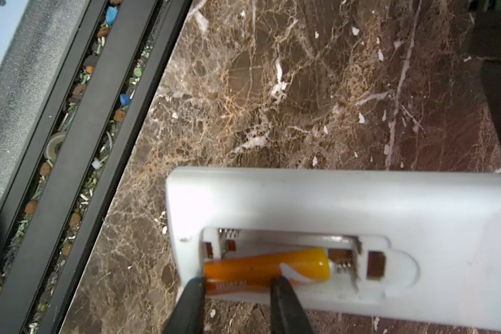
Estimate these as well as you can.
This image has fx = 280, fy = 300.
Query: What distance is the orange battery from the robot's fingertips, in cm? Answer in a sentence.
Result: The distance from the fingertips to the orange battery is 0.7 cm.
